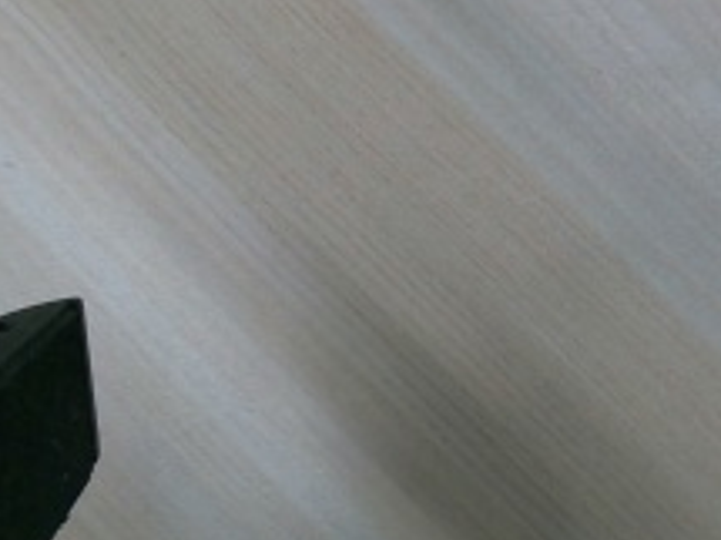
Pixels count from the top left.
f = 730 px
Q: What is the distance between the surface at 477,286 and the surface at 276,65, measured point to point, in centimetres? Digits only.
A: 6.1
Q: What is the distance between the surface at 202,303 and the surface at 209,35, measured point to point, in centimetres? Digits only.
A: 5.5
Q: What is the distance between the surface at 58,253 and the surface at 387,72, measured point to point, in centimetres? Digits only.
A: 7.8
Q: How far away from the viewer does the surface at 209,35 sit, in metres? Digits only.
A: 0.151
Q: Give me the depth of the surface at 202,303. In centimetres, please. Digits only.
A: 15.0
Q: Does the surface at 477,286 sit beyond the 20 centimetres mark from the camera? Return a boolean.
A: false
